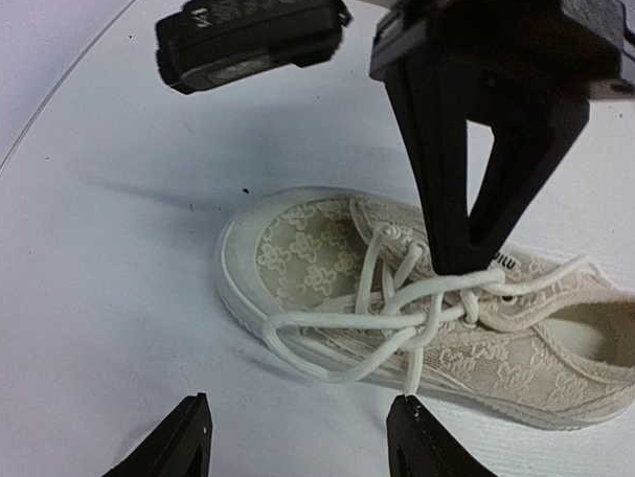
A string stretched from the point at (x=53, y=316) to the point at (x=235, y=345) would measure 0.169 m.
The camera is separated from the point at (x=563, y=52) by 0.078 m.
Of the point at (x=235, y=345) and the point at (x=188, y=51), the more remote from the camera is the point at (x=235, y=345).
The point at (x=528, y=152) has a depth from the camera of 0.110 m.
